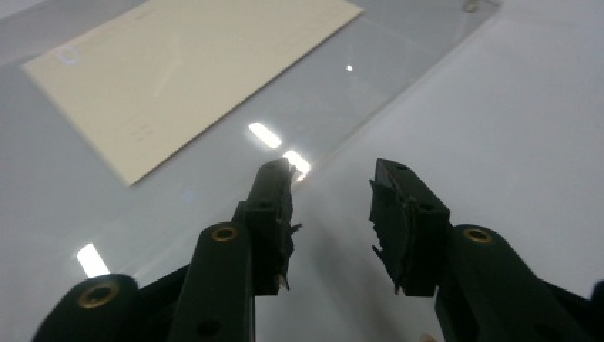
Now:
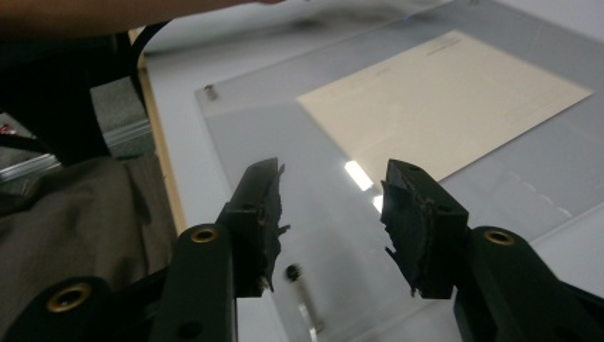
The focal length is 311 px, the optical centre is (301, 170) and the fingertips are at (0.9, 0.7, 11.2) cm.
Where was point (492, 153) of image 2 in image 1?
[267, 86]
